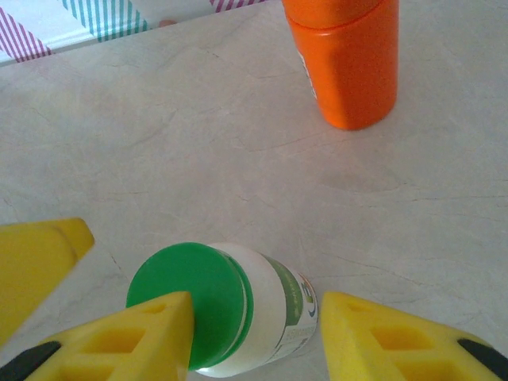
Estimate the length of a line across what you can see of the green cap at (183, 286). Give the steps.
Actual size ≈ 3.9 cm
Opposite edges: (153, 256), (240, 343)
Apparent size = √((240 - 153)² + (343 - 256)²) = 123 px
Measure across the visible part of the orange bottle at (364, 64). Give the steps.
Actual size ≈ 5.2 cm
Opposite edges: (305, 64), (397, 64)
Apparent size = 397 - 305 = 92 px
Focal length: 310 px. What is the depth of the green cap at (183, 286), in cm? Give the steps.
Depth = focal length × actual size / apparent size = 310 × 3.9 / 123 = 9.8 cm
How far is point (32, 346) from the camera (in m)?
0.258
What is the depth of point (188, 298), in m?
0.086
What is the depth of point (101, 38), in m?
0.391
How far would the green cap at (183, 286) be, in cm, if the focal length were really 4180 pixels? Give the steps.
Depth = focal length × actual size / apparent size = 4180 × 3.9 / 123 = 132.5 cm
